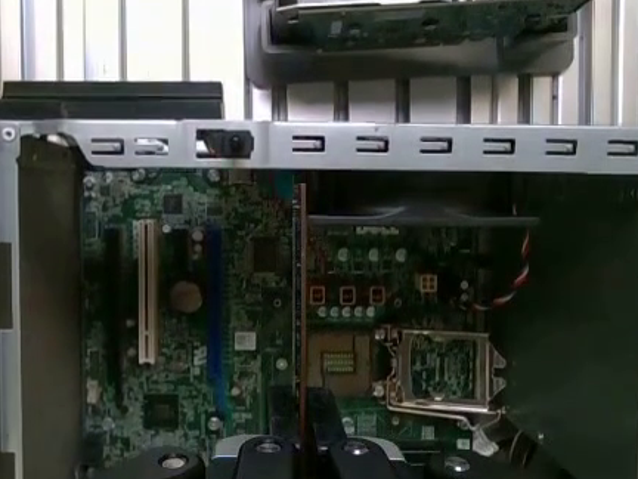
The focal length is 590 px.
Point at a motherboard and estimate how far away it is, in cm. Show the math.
Pixel: (200, 311)
Edges: (83, 318), (484, 316)
Size in the image = sqrt((484 - 83)**2 + (318 - 316)**2) = 401 px
Physical size ~ 24.8 cm
Depth = focal length * physical size / size in the image = 590 * 24.8 / 401 = 36.5 cm
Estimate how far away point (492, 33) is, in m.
0.331
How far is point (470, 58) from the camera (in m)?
0.363
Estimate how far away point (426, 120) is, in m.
0.370
